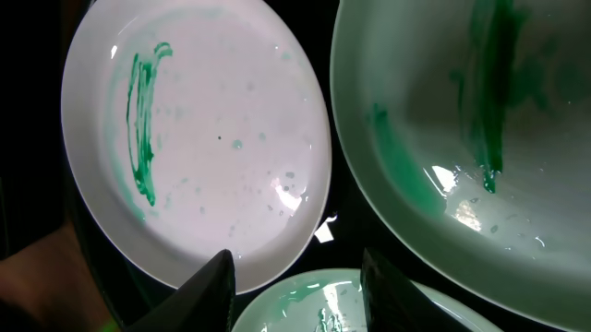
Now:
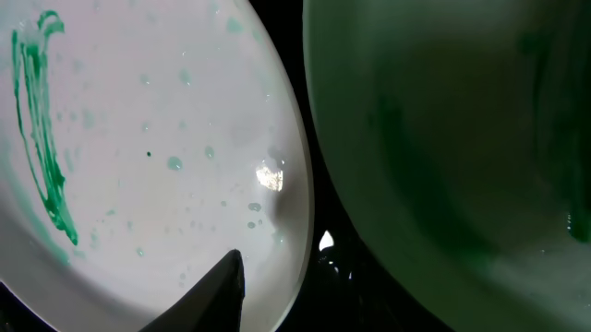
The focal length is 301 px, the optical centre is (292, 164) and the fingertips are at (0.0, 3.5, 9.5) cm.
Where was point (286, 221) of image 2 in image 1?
[310, 185]
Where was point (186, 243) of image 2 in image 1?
[241, 203]
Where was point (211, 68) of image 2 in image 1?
[272, 85]
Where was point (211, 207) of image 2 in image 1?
[259, 176]
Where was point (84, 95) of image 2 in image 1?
[178, 97]
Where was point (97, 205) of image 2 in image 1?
[175, 174]
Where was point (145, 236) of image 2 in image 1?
[208, 198]
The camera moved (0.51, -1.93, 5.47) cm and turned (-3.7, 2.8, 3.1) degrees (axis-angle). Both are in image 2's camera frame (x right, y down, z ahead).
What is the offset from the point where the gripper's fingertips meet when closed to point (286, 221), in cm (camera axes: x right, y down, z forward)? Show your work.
Match in image 1: (310, 185)
Lens distortion: small
Without the rotation = (310, 185) rotated by (3.7, -2.8, -3.1) degrees = (296, 165)
Disparity in y = 165 − 221 = -56 px
Pixels from centre = 165 − 164 = 1 px
Depth = (focal length × move down − pixels from centre × move ahead) / disparity = (301 × (-1.93) − 1 × 5.47) / (-56) = (-580.93 − 5.47) / (-56) = -586.4 / (-56) = 10.5 cm
Right of the camera = (x − centre x) × depth / focal length = (286 − 292) × 10.5 / 301 = -0.2 cm
Down from the camera = (y − centre y) × depth / focal length = (221 − 164) × 10.5 / 301 = 2.0 cm
From the fingertips = (right, down, depth) − fingertips = (-0.2, 2.0, 10.5) − (0.0, 3.5, 9.5) = (-0.2, -1.5, 1.0) cm
Between the fingers? no
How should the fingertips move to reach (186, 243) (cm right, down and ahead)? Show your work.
Match in image 1: (241, 203)
Lens distortion: small
Without the rotation = (241, 203) rotated by (3.7, -2.8, -3.1) degrees = (228, 187)
Disparity in y = 187 − 243 = -56 px
Pixels from centre = 187 − 164 = 23 px
Depth = (focal length × move down − pixels from centre × move ahead) / disparity = (301 × (-1.93) − 23 × 5.47) / (-56) = (-580.93 − 125.81) / (-56) = -706.74 / (-56) = 12.6 cm
Right of the camera = (x − centre x) × depth / focal length = (186 − 292) × 12.6 / 301 = -4.4 cm
Down from the camera = (y − centre y) × depth / focal length = (243 − 164) × 12.6 / 301 = 3.3 cm
From the fingertips = (right, down, depth) − fingertips = (-4.4, 3.3, 12.6) − (0.0, 3.5, 9.5) = (-4.4, -0.2, 3.1) cm
Between the fingers? no
